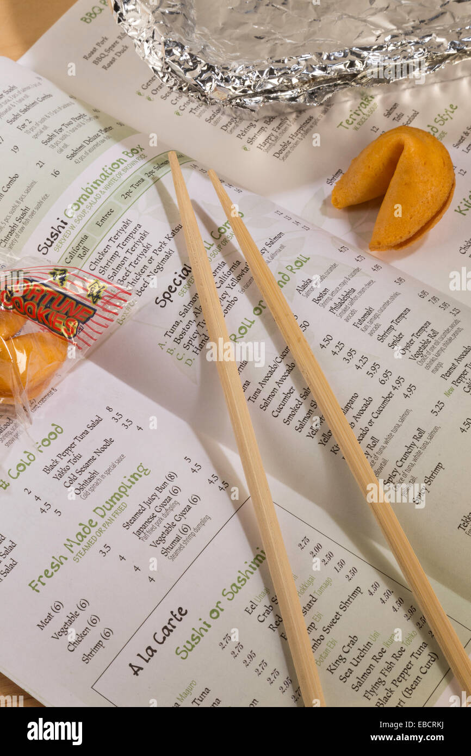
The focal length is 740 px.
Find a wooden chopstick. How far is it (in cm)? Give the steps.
Location: (248, 454)
Edges: (172, 152), (316, 704)
Apparent size = √((316 − 172)² + (704 − 152)²) = 570 px
Physical size ≈ 20.5 cm
Distance = focal length × physical size / apparent size = 740 × 20.5 / 570 = 26.6 cm
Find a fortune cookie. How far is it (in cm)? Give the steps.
Location: (400, 185)
Edges: (370, 247), (427, 132)
Apparent size = √((427 − 370)² + (247 − 132)²) = 128 px
Physical size ≈ 5.2 cm
Distance = focal length × physical size / apparent size = 740 × 5.2 / 128 = 30.1 cm
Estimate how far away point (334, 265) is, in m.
0.29
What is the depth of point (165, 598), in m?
0.26
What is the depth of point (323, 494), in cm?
27.4
